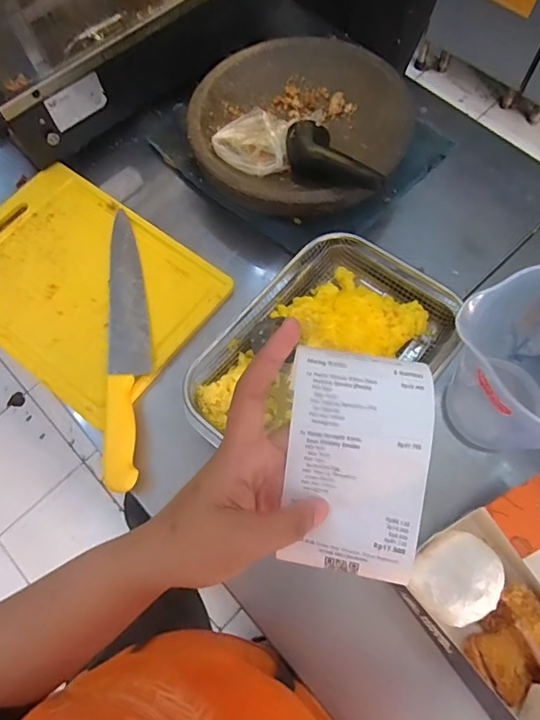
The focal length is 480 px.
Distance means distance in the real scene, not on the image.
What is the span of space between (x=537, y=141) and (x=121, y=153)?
5.966 ft

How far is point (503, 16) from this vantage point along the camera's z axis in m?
1.65

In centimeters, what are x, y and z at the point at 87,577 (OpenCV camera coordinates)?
(-10.4, 12.4, 27.4)

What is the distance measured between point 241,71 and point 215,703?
28.98 inches

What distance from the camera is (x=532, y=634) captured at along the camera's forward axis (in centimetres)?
43.4

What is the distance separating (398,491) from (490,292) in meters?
0.23

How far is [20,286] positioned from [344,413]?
54.0 centimetres

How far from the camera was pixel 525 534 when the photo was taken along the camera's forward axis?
0.44 meters

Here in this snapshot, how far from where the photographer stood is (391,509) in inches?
10.57

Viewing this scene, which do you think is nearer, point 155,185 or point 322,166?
point 322,166

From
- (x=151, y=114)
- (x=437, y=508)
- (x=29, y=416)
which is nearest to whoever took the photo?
(x=437, y=508)

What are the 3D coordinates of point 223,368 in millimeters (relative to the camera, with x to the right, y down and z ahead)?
(-53, 9, 548)

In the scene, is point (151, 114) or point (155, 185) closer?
point (151, 114)

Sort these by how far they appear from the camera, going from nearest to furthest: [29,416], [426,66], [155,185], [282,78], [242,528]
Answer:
[242,528] < [282,78] < [155,185] < [29,416] < [426,66]

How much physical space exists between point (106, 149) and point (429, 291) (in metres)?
0.54

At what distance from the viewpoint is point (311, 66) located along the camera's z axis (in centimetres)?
68.4

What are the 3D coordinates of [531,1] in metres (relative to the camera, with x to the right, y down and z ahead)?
(0.817, -1.123, 1.506)

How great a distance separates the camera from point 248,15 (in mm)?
798

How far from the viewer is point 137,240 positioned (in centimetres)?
64.8

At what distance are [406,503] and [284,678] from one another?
29.0cm

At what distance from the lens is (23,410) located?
5.102 ft

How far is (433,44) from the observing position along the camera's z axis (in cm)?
197.9

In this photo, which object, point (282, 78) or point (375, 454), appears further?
point (282, 78)
